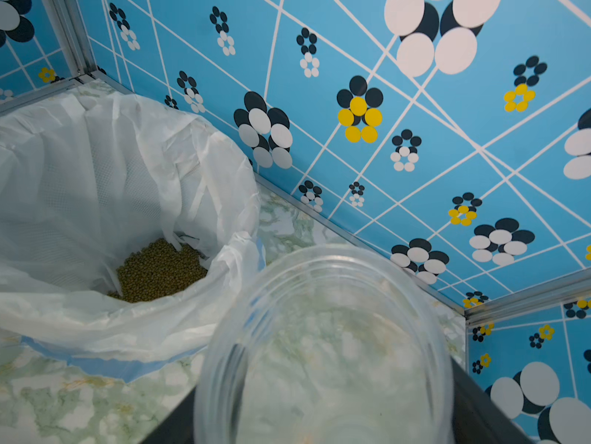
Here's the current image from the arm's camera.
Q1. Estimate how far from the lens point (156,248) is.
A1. 50.8 cm.

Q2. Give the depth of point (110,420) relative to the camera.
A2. 38.2 cm.

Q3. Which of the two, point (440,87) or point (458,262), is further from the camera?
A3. Point (458,262).

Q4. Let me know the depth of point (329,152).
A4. 54.4 cm.

